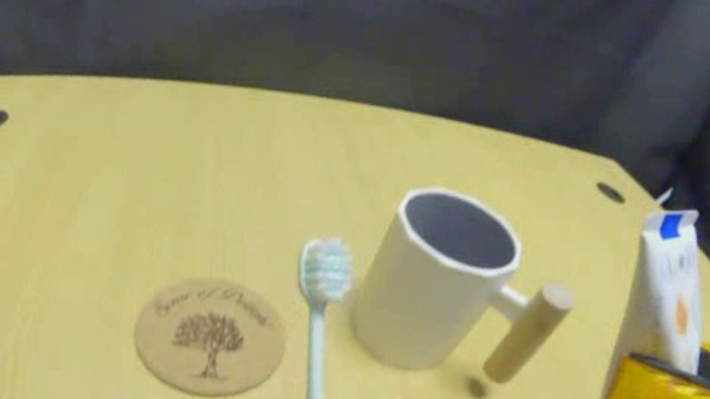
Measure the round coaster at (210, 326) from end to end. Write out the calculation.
Real span ≈ 10.0 cm
Edges: (135, 337), (284, 337)
Span in the image = 284 - 135 = 149 px
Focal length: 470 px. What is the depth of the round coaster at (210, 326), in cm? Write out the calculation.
Distance = focal length * real span / span in the image = 470 * 10.0 / 149 = 31.5 cm
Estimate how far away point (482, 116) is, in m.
0.771
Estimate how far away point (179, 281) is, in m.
0.335
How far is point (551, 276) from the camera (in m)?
0.449
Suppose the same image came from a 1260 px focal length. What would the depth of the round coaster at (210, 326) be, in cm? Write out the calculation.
Distance = focal length * real span / span in the image = 1260 * 10.0 / 149 = 84.6 cm
